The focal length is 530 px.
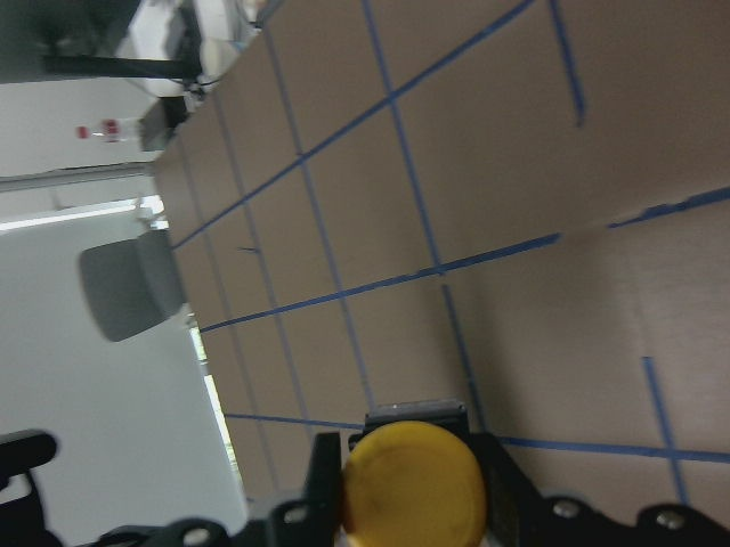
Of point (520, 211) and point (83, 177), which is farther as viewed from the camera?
point (83, 177)

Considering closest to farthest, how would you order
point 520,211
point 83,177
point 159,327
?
1. point 520,211
2. point 83,177
3. point 159,327

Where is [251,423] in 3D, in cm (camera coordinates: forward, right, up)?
(132.4, -28.9, -37.4)

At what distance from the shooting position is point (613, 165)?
0.507 meters

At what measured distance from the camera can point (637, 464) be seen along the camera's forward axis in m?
0.559

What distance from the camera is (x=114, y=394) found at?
2.328m

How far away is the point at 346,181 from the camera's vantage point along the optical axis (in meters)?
0.824

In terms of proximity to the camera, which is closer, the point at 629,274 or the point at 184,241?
the point at 629,274

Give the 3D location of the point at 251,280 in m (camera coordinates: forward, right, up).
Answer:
(1.144, -0.250, -0.016)

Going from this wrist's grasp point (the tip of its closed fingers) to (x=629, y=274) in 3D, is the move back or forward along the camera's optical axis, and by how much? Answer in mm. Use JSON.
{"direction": "forward", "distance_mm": 360}

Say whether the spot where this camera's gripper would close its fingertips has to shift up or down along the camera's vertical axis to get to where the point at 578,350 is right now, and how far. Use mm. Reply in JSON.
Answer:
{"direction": "down", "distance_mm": 27}

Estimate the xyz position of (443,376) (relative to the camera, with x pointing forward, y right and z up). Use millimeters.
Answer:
(756, 108, -147)

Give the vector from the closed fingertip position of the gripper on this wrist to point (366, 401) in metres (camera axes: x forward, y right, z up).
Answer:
(0.756, -0.013, -0.164)

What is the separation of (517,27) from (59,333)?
229.1cm

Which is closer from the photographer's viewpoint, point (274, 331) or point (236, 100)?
point (236, 100)

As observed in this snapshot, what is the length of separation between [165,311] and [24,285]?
59.3cm

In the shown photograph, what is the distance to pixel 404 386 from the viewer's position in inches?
32.55

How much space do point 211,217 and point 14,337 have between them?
4.818 ft

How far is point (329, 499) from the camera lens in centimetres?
11.7

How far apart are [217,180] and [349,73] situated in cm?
50.9

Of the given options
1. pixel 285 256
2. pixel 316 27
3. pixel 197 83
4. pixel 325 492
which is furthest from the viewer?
pixel 197 83

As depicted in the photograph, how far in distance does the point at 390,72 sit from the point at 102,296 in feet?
6.106

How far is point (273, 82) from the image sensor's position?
91.1 cm

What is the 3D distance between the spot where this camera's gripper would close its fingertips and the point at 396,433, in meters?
0.029

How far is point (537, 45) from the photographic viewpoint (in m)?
0.536

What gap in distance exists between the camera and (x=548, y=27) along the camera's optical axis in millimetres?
524

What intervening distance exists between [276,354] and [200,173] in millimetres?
455
